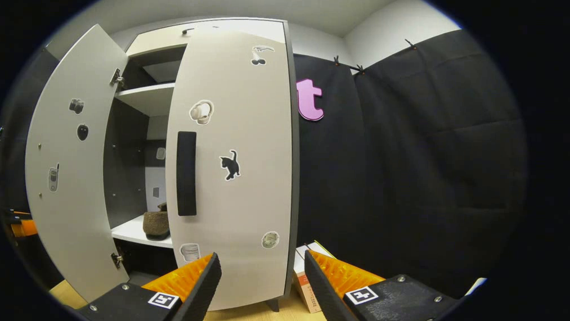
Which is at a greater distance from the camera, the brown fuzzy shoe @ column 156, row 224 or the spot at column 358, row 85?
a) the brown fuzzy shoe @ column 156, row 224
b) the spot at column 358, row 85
b
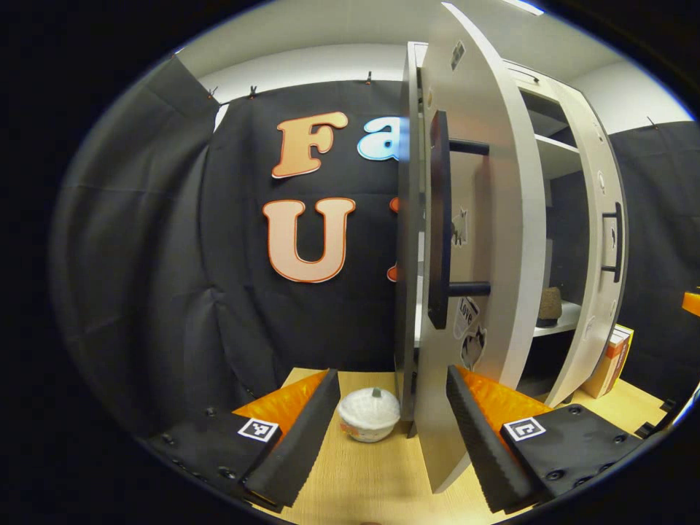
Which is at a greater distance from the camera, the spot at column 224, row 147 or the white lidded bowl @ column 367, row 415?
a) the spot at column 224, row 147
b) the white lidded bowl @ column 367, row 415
a
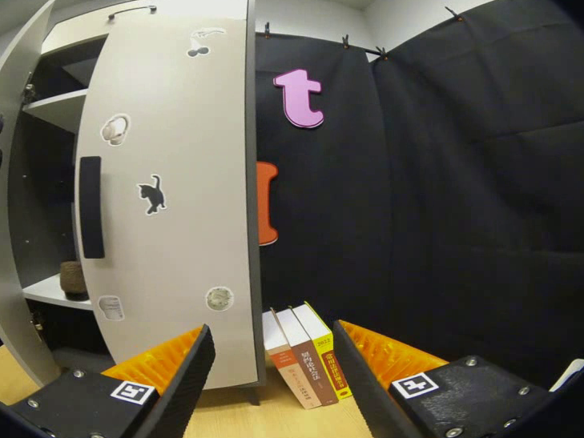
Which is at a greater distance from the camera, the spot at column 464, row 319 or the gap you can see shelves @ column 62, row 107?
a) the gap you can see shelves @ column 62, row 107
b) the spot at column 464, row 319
b
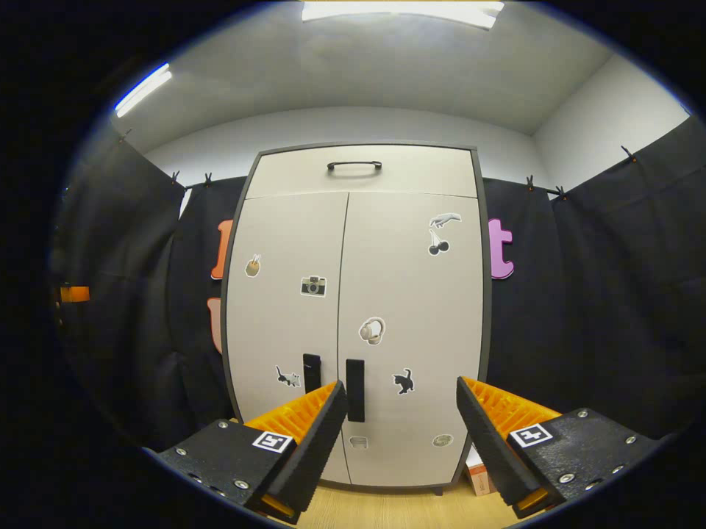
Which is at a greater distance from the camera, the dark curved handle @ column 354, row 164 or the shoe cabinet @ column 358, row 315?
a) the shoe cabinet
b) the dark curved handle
b
